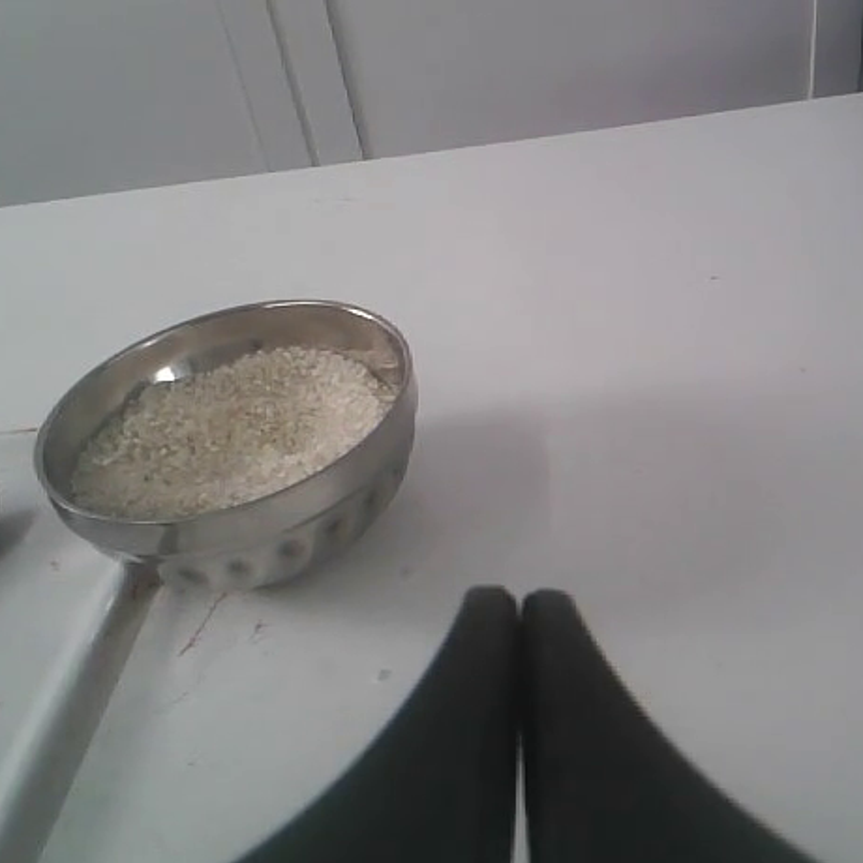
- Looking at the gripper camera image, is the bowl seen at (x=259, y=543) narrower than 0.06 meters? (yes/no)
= No
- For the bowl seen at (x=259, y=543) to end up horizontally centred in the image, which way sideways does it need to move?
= right
